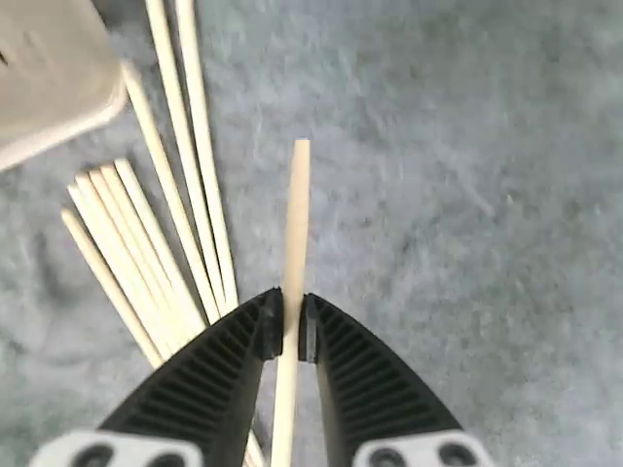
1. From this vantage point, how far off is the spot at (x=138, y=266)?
0.211 m
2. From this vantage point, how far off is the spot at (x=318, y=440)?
0.249 m
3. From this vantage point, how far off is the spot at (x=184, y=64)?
0.176 m
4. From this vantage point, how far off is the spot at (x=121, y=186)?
0.196 m
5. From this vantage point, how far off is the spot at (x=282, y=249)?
0.205 m
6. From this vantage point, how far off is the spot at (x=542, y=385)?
0.228 m
